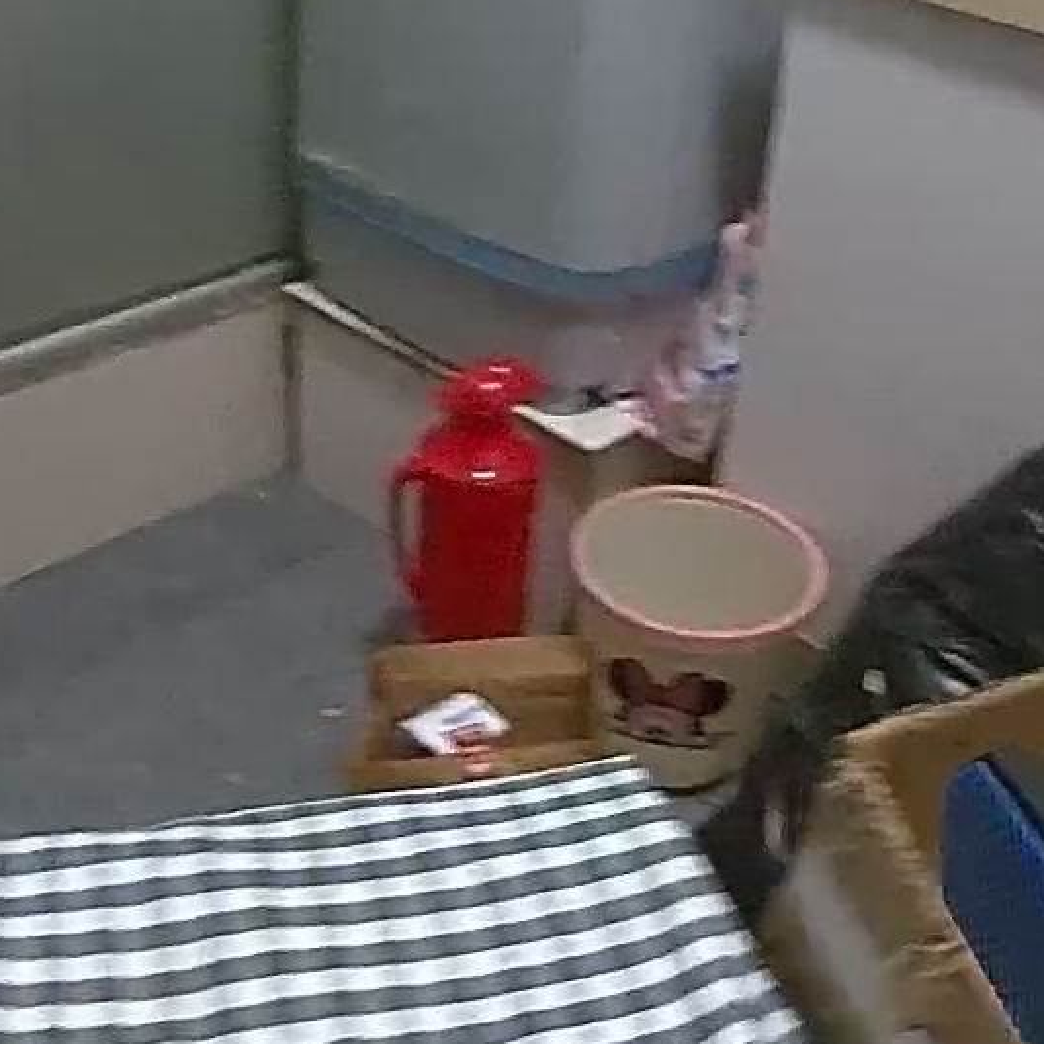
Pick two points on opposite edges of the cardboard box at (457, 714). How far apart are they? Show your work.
True size ≈ 17.5 cm
Edge pixels: (368, 720), (587, 706)
Apparent size = √((587 - 368)² + (720 - 706)²) = 219 px
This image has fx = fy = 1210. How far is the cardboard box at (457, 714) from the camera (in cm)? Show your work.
Distance from the camera = focal length × true size / apparent size = 1210 × 17.5 / 219 = 96.7 cm
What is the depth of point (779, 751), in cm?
97.5
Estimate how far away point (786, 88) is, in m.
1.00
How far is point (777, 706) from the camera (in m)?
1.06
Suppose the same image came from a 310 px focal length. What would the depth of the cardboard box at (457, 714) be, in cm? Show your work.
Distance from the camera = focal length × true size / apparent size = 310 × 17.5 / 219 = 24.8 cm
